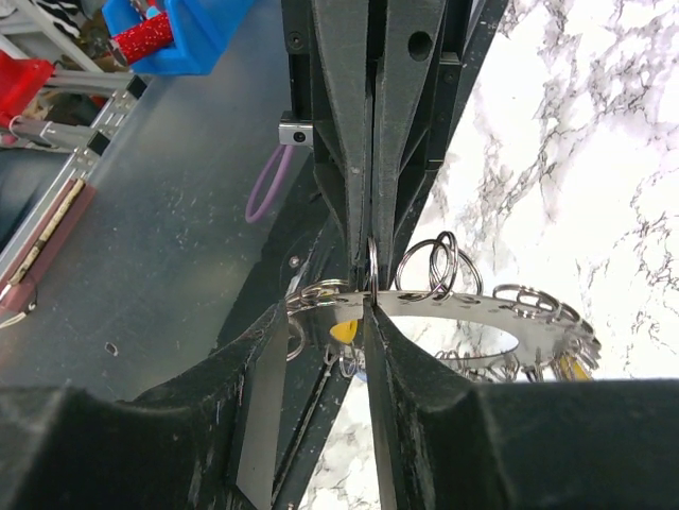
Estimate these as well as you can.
Depth of pixel [196, 85] from the viewer? I need it in mm. A rough figure will do. about 645mm
Depth of pixel [205, 98] from the viewer? I need it in mm. A rough figure will do. about 623mm
Depth of pixel [358, 171] from the viewer? I need it in mm. A rough figure will do. about 137mm
Depth of pixel [367, 139] from the viewer? I need it in mm. A rough figure will do. about 139mm
Depth of pixel [563, 216] from the viewer? I need it in mm. A rough figure will do. about 358mm
